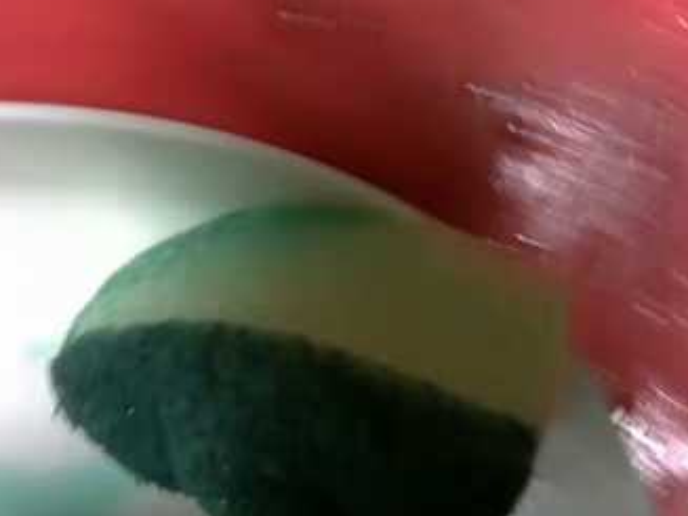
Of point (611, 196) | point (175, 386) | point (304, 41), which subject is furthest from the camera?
point (611, 196)

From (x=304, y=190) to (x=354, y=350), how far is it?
0.027 m

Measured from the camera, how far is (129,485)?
0.083 metres

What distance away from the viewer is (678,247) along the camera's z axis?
0.406 feet

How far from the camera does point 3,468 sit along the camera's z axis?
0.077m

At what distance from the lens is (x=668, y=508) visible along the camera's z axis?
0.439ft

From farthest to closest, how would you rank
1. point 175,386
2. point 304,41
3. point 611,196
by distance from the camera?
point 611,196, point 304,41, point 175,386

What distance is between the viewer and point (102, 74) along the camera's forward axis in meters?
0.079

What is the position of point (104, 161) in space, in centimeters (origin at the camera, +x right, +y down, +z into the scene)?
(-2.6, -1.1, 7.4)

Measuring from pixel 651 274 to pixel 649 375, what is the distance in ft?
0.062

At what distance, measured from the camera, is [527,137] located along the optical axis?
10.6cm

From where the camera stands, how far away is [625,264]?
119 mm

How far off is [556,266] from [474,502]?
5.2cm

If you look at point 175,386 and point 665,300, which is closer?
point 175,386

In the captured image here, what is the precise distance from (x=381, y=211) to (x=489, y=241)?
0.022 m

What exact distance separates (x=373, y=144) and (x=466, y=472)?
0.046m

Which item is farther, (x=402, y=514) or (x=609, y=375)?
(x=609, y=375)

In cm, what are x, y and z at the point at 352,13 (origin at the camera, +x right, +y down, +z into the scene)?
(0.1, -3.2, 9.1)

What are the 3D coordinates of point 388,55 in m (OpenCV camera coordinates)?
(0.006, -0.028, 0.094)

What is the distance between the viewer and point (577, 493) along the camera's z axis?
11.2cm

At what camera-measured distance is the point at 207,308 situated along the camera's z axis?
0.068 metres

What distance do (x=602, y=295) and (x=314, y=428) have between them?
70 millimetres

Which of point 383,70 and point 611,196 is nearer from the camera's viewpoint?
point 383,70
